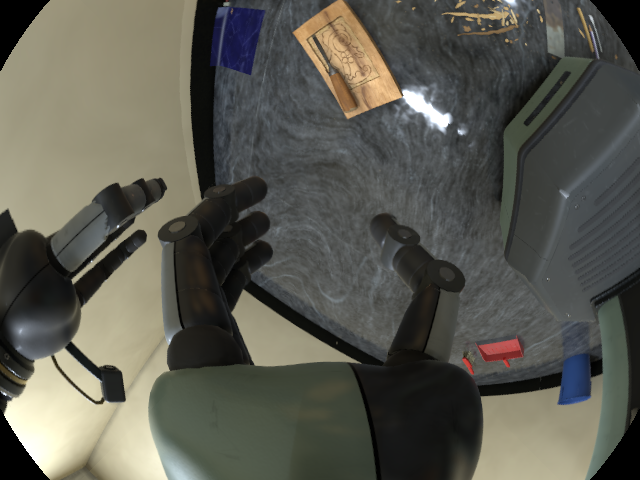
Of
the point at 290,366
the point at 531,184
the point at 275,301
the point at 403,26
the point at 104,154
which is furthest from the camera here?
the point at 275,301

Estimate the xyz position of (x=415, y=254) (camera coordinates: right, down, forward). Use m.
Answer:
(0.047, 0.007, 0.100)

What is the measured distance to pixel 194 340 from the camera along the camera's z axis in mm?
38

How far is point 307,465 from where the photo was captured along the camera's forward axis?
1.7cm

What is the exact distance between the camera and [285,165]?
697 millimetres

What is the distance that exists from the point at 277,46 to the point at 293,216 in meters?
0.62

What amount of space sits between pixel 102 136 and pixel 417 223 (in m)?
0.92

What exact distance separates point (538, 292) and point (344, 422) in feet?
1.51

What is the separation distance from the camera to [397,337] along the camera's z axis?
70mm

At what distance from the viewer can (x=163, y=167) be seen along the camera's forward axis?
0.61 metres

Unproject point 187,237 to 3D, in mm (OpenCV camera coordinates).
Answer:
(-46, -1, 66)

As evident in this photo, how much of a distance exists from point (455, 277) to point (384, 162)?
500mm

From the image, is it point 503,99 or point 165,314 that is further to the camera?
point 503,99

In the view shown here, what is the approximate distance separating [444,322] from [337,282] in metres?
1.03

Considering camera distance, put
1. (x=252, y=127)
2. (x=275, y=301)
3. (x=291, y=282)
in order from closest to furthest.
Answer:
(x=252, y=127), (x=291, y=282), (x=275, y=301)

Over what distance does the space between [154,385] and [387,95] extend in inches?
20.15

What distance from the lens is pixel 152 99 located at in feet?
1.28

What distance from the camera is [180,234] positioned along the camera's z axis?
66 millimetres

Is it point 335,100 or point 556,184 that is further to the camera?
point 335,100

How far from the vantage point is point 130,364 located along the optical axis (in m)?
0.91

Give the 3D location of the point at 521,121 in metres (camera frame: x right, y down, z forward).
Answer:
(0.340, -0.200, 0.215)

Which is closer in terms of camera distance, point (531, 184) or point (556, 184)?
point (556, 184)

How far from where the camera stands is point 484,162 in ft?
1.24
